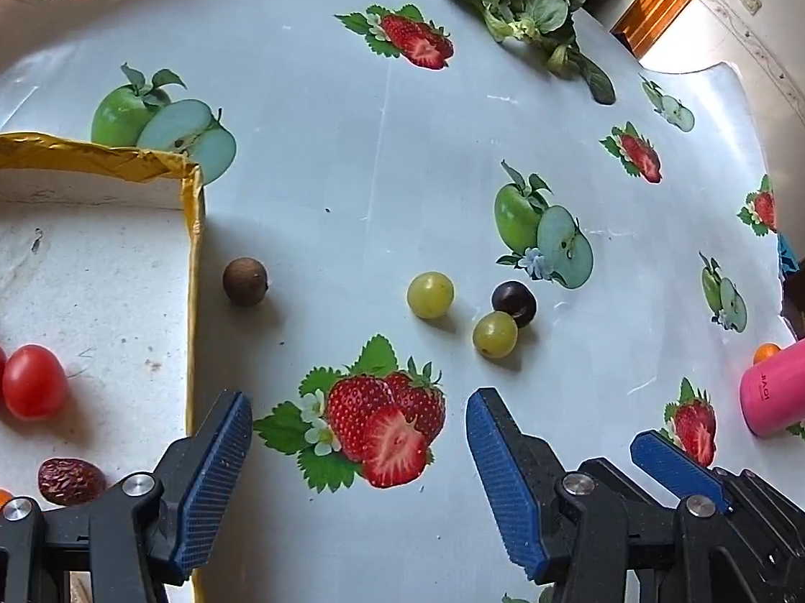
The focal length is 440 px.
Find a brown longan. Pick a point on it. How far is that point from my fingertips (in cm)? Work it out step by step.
Where the fingertips would meet: at (356, 397), depth ≈ 13.1 cm
Brown longan: at (245, 280), depth ≈ 19.1 cm
Ahead = object depth − fingertip depth = 19.1 − 13.1 = 6.0 cm
Right of the fingertips ≈ -4.9 cm
Down from the fingertips ≈ -3.5 cm
Total distance = √(ahead² + right² + down²) = √(6.0² + (-4.9)² + (-3.5)²) = 8.5 cm
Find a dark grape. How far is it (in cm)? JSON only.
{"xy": [514, 302], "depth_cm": 23.3}
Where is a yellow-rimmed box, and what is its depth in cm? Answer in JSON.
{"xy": [197, 213], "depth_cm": 17.6}
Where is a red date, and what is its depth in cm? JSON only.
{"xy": [71, 481], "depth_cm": 13.2}
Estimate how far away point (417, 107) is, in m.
0.274
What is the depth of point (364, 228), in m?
0.240
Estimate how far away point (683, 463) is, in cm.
14.3
